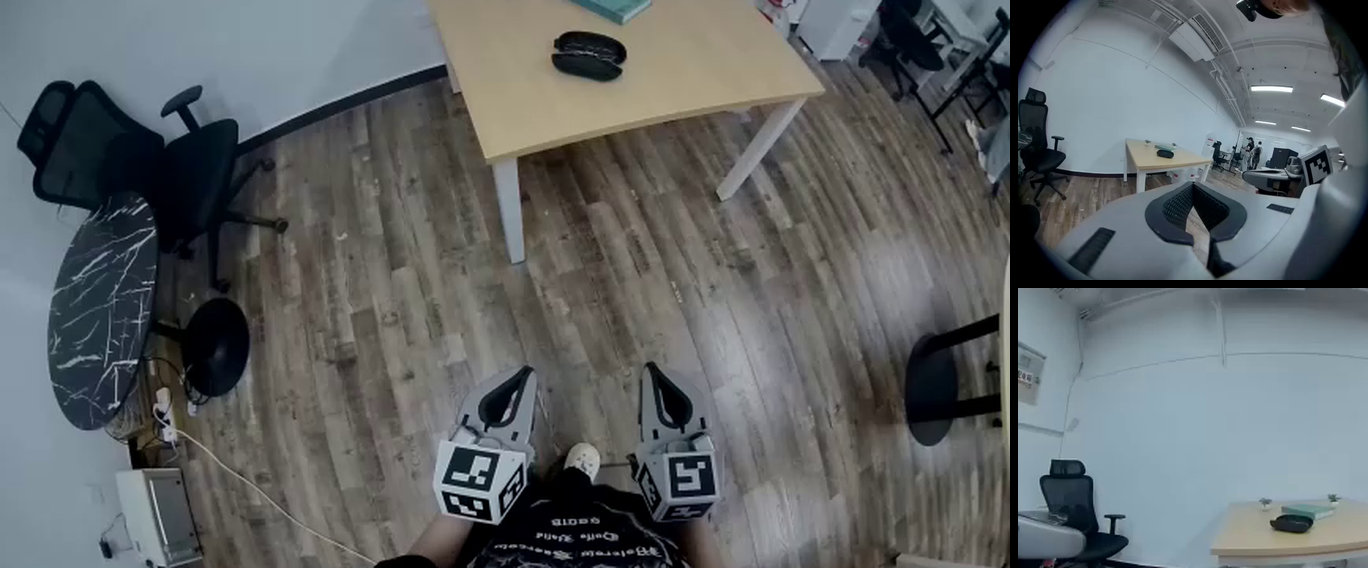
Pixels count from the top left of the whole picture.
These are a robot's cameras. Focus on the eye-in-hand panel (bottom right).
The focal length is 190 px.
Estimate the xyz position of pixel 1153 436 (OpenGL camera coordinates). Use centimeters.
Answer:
(-39.2, -7.7, -192.3)

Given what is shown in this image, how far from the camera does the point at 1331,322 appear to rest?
5.739 ft

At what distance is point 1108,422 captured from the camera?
210.8 centimetres

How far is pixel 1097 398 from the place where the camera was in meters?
2.231

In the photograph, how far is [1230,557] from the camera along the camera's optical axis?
0.527 meters

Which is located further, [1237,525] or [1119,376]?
[1119,376]

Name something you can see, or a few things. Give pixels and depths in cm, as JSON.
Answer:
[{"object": "case", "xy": [1292, 522], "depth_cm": 60.8}]

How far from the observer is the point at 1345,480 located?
1357mm

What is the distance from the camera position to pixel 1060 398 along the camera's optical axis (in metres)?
2.119

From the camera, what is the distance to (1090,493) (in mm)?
1813

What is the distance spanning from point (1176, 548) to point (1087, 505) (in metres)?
0.990

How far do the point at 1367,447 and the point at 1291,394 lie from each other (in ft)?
3.015

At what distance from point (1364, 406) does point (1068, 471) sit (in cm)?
300.3

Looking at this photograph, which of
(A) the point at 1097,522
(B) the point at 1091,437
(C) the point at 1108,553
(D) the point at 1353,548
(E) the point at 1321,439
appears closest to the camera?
(D) the point at 1353,548

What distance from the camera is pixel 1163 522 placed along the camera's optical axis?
5.599 ft

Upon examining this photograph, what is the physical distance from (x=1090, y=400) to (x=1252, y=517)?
7.258 feet

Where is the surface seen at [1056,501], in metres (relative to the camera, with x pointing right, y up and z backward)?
(-1.253, -0.592, -1.503)

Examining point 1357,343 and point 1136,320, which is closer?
point 1357,343
